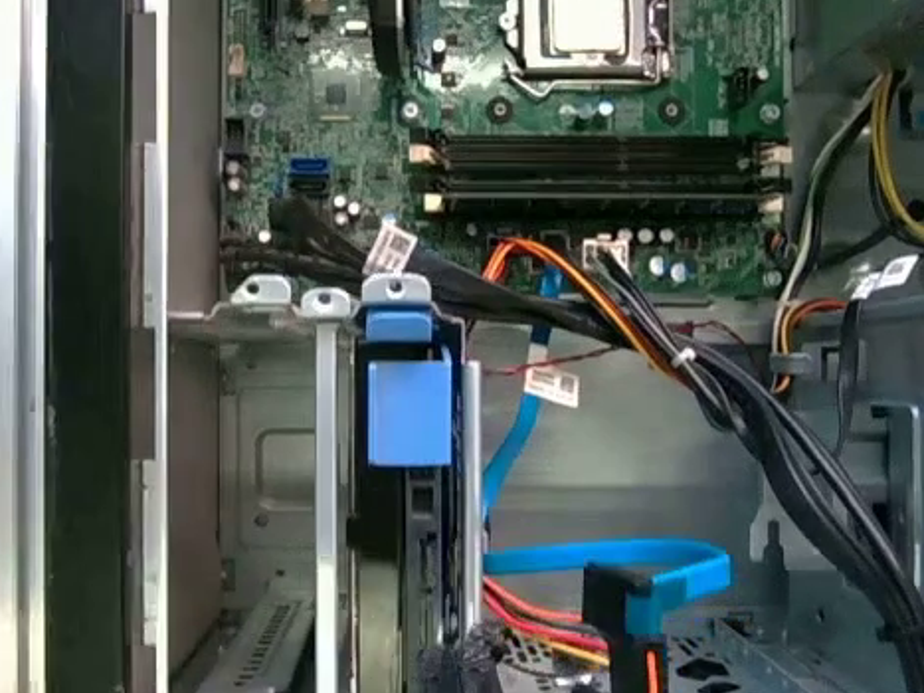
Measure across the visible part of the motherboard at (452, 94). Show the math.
True size ~ 24.2 cm
Edges: (226, 94), (784, 94)
Apparent size = 784 - 226 = 558 px
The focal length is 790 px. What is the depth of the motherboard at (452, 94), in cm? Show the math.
Depth = focal length * true size / apparent size = 790 * 24.2 / 558 = 34.3 cm
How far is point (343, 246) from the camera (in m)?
0.277
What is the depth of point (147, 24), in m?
0.187
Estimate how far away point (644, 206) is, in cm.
32.5
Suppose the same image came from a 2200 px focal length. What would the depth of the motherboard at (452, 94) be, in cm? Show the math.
Depth = focal length * true size / apparent size = 2200 * 24.2 / 558 = 95.4 cm
